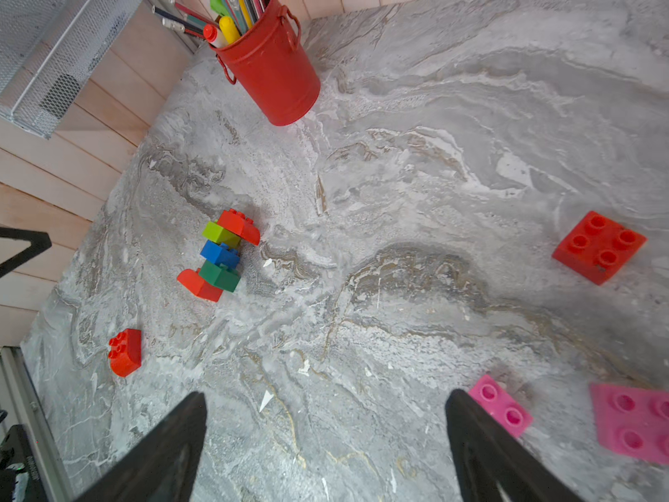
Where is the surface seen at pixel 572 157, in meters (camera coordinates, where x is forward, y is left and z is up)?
(0.229, -0.191, 0.070)

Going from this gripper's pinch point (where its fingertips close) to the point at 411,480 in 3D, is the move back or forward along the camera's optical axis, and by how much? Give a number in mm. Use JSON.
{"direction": "forward", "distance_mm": 107}

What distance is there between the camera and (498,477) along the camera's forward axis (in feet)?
0.232

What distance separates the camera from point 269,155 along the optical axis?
395 millimetres

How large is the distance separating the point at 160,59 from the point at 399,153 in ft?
2.026

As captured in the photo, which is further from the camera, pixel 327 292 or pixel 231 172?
pixel 231 172

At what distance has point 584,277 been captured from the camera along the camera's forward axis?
0.656 feet

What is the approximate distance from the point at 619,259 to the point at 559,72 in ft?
0.571

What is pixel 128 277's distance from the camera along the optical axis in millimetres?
444

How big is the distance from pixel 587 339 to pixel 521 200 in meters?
0.104

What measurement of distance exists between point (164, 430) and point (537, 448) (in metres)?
0.216

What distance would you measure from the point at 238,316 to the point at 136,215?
0.334 metres

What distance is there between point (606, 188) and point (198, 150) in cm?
53.3

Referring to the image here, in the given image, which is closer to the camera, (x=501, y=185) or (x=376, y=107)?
(x=501, y=185)

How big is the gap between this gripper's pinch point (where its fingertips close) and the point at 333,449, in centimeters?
16.9

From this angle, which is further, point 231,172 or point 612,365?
point 231,172

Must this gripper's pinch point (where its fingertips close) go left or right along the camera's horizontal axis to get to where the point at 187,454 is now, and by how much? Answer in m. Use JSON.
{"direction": "left", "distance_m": 0.042}

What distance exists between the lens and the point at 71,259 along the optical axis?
566 mm

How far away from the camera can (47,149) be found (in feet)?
1.657

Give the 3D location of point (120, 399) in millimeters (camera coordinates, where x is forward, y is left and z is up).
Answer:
(357, 277, -178)

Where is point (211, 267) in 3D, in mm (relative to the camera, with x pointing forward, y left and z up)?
(320, 142, -17)

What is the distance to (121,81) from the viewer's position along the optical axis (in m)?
0.562

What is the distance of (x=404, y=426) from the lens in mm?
215

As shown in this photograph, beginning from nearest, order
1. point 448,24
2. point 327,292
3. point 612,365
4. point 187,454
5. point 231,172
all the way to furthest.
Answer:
1. point 187,454
2. point 612,365
3. point 327,292
4. point 448,24
5. point 231,172

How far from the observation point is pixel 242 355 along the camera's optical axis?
0.300 metres

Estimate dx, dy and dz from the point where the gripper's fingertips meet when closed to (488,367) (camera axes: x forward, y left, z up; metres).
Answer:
(0.110, -0.113, -0.029)

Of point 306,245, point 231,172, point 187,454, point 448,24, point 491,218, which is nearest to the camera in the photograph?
point 187,454
